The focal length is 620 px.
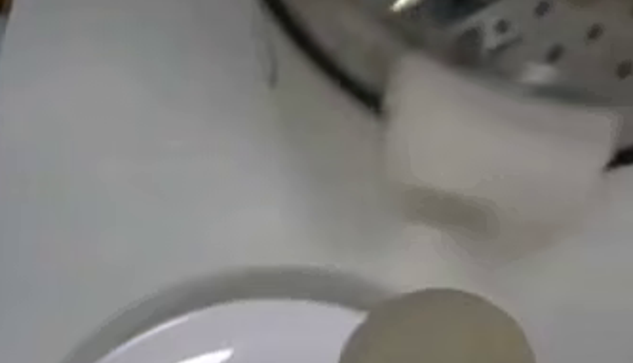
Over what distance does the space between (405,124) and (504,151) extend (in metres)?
0.04

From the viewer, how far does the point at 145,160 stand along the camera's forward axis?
428 millimetres

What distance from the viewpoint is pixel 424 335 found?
8.50 inches

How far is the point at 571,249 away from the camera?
16.05 inches

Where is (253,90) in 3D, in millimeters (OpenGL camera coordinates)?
(-41, 61, -445)

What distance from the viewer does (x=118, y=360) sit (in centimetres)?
36.3

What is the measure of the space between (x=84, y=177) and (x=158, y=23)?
0.12 metres

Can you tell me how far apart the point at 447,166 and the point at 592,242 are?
24.4cm

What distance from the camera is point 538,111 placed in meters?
0.22

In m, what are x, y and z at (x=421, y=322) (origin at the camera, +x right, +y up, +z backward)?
(0.038, -0.051, -0.219)

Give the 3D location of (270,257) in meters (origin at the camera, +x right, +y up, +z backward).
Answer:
(-0.028, -0.049, -0.406)

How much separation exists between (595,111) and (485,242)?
0.21 metres

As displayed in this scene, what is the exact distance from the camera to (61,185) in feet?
1.38

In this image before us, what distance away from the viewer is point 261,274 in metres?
0.40

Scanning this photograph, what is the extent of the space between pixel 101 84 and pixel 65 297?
0.14 metres

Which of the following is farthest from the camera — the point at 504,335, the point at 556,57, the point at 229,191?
the point at 229,191

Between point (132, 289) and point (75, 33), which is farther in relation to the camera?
point (75, 33)

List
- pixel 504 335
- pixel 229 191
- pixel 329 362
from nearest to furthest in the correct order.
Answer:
pixel 504 335, pixel 329 362, pixel 229 191

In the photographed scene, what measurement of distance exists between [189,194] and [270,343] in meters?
0.11

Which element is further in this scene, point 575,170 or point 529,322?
point 529,322

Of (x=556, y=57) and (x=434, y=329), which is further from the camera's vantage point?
(x=556, y=57)

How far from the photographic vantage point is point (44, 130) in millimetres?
434

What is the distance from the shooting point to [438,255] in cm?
40.7
